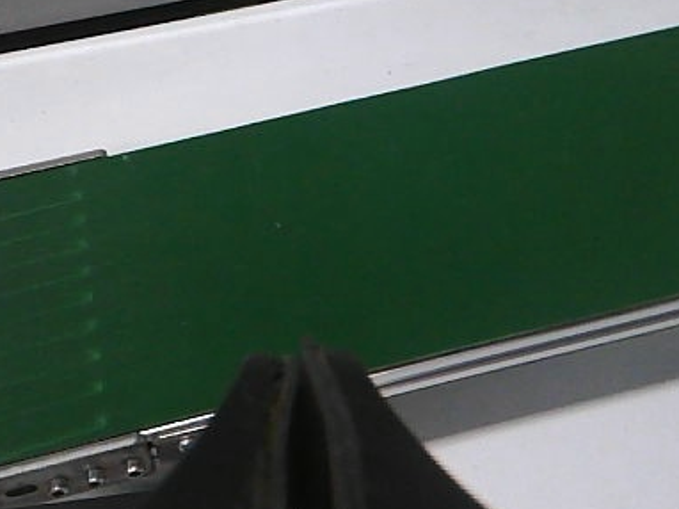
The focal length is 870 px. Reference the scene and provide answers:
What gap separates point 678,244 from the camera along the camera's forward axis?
37.3cm

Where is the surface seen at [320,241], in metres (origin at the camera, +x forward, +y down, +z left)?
(0.383, -0.006, 0.008)

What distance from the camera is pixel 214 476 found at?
0.081m

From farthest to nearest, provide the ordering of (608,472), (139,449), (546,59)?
(546,59), (608,472), (139,449)

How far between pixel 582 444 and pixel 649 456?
2.8cm

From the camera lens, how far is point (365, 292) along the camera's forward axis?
366 mm

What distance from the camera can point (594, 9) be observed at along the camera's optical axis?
22.58 inches

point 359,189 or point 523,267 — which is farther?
point 359,189

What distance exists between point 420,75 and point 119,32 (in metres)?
0.205

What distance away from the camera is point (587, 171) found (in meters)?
0.399

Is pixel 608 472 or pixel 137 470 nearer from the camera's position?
pixel 137 470

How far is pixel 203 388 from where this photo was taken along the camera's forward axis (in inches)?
13.45

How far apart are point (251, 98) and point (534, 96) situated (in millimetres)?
185

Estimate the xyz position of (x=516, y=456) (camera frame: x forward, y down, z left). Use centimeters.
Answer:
(39.7, 8.9, -7.8)

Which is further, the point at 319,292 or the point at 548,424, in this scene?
the point at 548,424

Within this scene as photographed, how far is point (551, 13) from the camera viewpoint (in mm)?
573

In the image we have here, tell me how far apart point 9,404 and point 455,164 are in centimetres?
21.8

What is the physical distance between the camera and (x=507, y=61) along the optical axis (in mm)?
549

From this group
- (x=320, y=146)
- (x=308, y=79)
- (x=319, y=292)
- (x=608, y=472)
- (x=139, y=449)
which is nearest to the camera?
(x=139, y=449)

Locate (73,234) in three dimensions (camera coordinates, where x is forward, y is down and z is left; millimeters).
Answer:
(391, -9, 120)

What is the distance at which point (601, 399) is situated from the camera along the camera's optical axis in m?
0.410

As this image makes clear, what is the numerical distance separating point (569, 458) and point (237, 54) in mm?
322

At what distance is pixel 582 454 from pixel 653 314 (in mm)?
76
